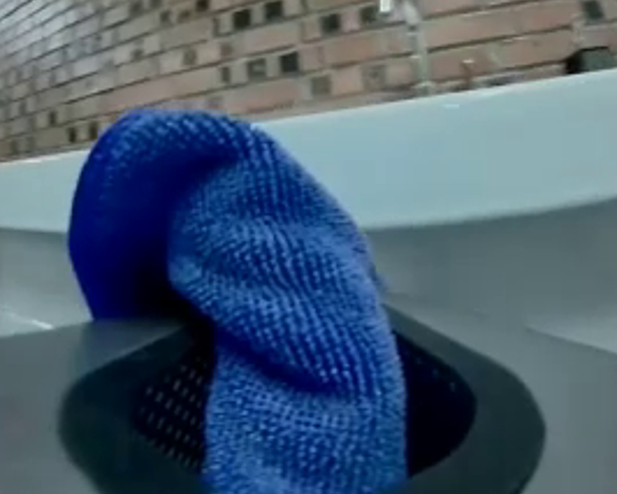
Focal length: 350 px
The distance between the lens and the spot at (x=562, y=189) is 0.112 m.
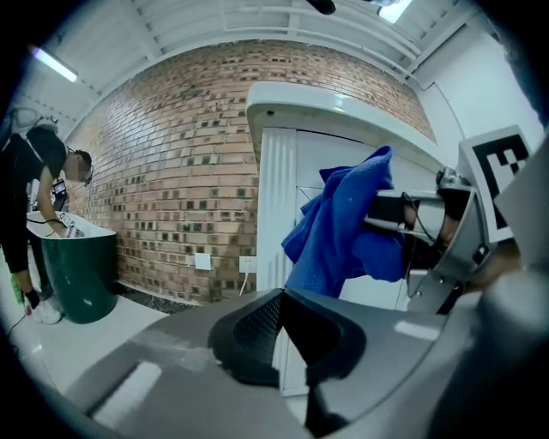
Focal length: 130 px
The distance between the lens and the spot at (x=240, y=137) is 0.614 m.
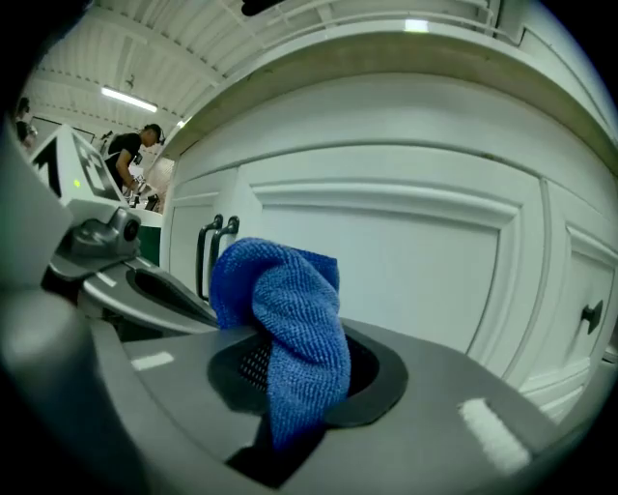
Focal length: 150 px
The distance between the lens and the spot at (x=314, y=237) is 0.119 m.
